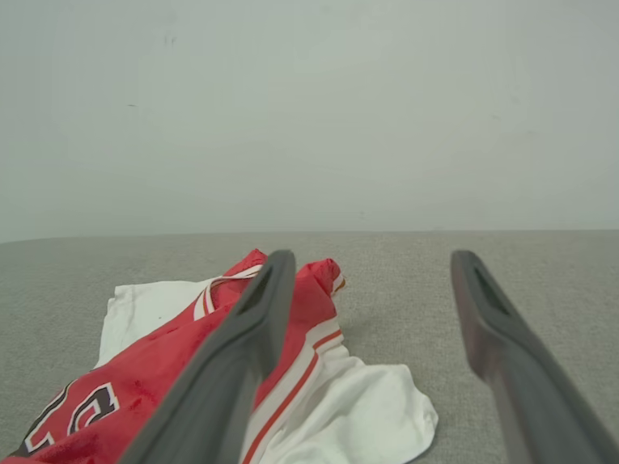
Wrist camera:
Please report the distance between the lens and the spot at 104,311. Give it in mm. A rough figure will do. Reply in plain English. The spot at 104,311 sits about 395 mm away.
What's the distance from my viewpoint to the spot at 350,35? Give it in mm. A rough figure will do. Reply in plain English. It's about 563 mm away.
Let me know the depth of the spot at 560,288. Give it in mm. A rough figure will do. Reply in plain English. 306 mm.
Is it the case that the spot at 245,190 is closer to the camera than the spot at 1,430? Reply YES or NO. NO.
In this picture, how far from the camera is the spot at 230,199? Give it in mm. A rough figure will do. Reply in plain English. 736 mm from the camera.
